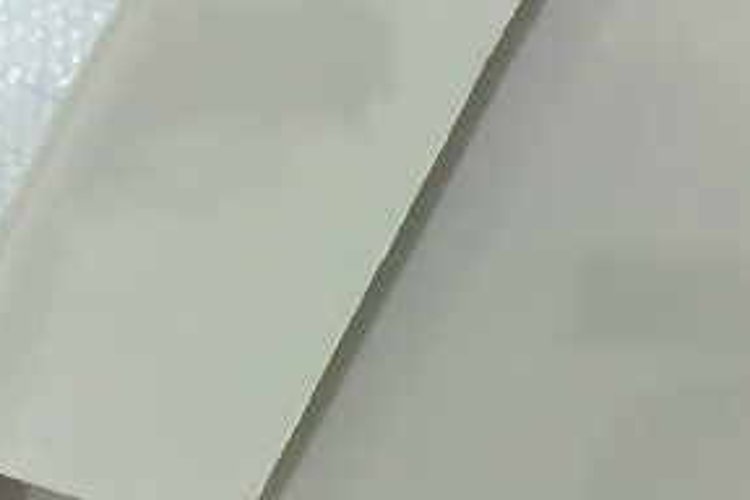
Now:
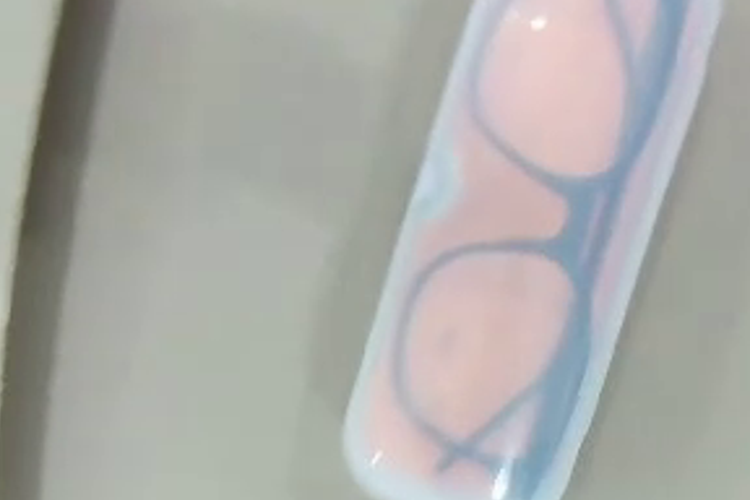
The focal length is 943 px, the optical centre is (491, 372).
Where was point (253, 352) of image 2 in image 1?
[528, 336]
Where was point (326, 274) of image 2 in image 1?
[593, 299]
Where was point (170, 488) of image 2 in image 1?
[434, 415]
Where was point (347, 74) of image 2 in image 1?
[642, 174]
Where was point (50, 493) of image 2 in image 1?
[337, 394]
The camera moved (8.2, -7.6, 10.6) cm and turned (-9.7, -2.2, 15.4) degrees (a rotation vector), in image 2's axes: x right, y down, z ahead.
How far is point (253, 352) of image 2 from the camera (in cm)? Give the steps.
In image 1: (528, 336)
Lens distortion: small
With the camera's turn undone = (528, 336) rotated by (9.7, 2.2, -15.4) degrees = (532, 161)
Parallax in x = 532 - 253 = 279 px
Pixels from centre = 532 - 491 = 41 px
Depth = (focal length × move right - pixels from centre × move ahead) / parallax = (943 × 8.2 - 41 × 10.6) / 279 = (7732.6 - 434.6) / 279 = 7298 / 279 = 26.2 cm
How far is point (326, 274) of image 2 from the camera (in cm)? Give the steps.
In image 1: (593, 299)
Lens distortion: small
With the camera's turn undone = (593, 299) rotated by (9.7, 2.2, -15.4) degrees = (587, 105)
Parallax in x = 587 - 326 = 261 px
Pixels from centre = 587 - 491 = 96 px
Depth = (focal length × move right - pixels from centre × move ahead) / parallax = (943 × 8.2 - 96 × 10.6) / 261 = (7732.6 - 1017.6) / 261 = 6715 / 261 = 25.7 cm
